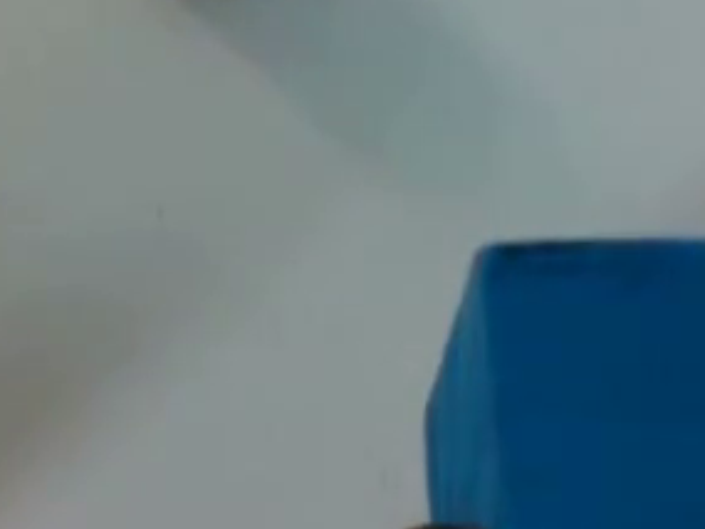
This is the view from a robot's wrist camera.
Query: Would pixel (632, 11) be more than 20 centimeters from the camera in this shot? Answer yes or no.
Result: Yes.
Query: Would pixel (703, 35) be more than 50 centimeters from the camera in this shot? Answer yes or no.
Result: No.
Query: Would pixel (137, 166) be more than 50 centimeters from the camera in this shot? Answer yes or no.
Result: No.
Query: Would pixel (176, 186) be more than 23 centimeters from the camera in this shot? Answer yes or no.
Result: Yes.
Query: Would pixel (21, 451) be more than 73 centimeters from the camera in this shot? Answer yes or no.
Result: No.
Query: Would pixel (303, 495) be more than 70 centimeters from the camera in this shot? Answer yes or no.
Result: No.
